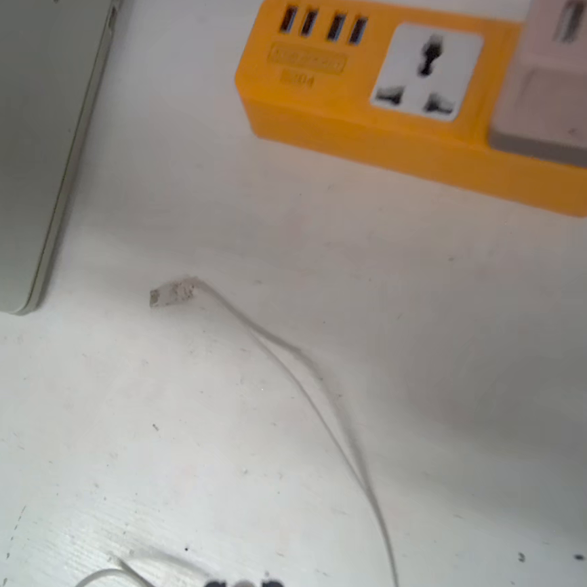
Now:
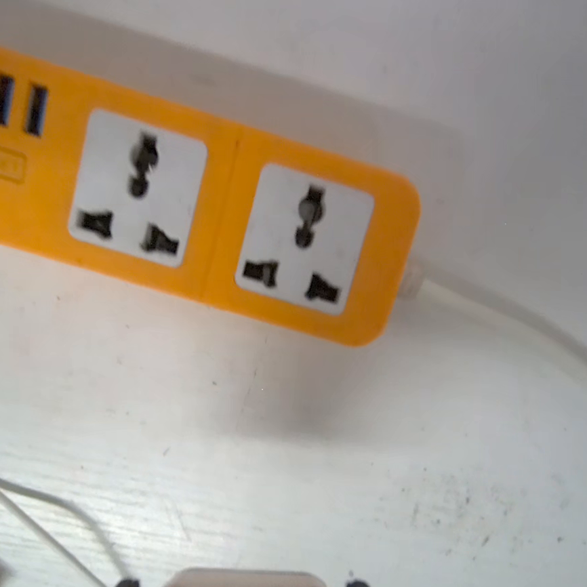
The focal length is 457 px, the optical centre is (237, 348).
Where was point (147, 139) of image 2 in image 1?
[435, 39]
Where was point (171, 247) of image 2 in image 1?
[448, 108]
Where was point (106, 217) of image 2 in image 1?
[399, 91]
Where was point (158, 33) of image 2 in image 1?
[432, 8]
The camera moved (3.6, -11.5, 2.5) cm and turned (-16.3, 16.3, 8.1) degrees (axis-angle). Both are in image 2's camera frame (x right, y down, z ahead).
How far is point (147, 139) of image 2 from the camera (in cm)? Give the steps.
Same point in image 1: (435, 39)
Lens distortion: small, but non-square pixels can throw off triangulation
Depth by eye ≈ 13.0 cm
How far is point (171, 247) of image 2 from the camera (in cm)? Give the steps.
Same point in image 1: (448, 108)
Lens distortion: small, but non-square pixels can throw off triangulation
Depth by eye ≈ 13.5 cm
